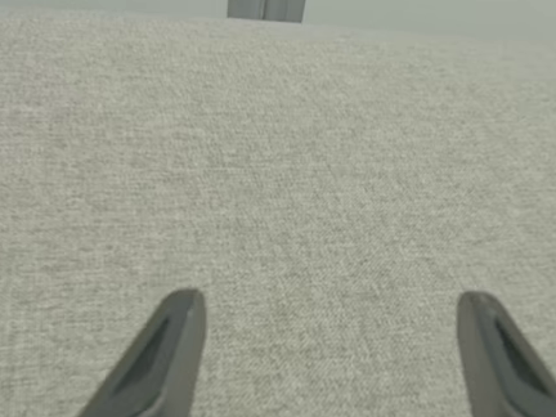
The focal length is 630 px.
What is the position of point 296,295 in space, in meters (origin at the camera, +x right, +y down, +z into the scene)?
(0.005, 0.022, 0.156)

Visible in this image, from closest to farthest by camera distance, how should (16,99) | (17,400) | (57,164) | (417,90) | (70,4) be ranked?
(17,400)
(57,164)
(16,99)
(417,90)
(70,4)

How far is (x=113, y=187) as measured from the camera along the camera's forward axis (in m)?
0.181

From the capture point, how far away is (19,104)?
0.210 meters

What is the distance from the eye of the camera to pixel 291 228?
176mm

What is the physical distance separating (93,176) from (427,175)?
10.5cm

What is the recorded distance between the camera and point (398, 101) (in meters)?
0.251

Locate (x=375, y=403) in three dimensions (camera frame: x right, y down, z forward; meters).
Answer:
(0.022, 0.043, 0.133)

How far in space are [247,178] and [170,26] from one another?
0.124m

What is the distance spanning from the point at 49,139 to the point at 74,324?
7.6 centimetres

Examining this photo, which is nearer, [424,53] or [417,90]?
[417,90]

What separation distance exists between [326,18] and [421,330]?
1.774ft

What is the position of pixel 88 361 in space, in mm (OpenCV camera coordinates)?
(-40, 33, 133)

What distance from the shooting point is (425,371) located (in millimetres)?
141

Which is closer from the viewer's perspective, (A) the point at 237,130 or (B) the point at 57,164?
(B) the point at 57,164

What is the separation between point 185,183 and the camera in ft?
0.612

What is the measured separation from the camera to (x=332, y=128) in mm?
225

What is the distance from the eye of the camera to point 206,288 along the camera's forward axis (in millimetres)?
154

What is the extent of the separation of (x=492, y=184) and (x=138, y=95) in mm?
126

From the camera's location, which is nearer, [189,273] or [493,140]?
[189,273]

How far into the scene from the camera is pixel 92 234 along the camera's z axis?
0.164 meters

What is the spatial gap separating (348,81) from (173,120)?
0.082 m

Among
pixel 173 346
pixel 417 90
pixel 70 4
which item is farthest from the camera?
pixel 70 4
